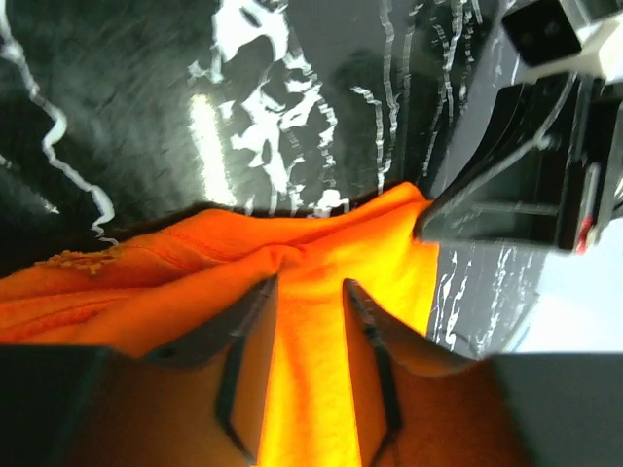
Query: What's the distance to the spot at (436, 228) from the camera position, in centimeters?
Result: 20.9
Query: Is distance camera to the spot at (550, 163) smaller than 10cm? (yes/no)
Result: no
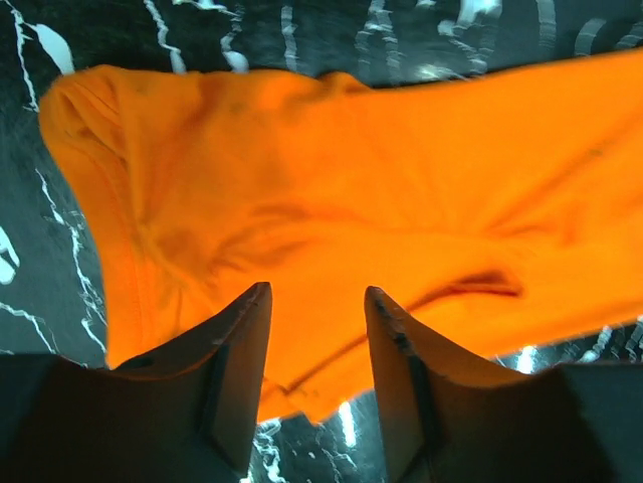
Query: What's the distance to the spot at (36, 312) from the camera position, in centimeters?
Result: 19.3
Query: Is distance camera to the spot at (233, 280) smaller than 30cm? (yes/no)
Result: yes
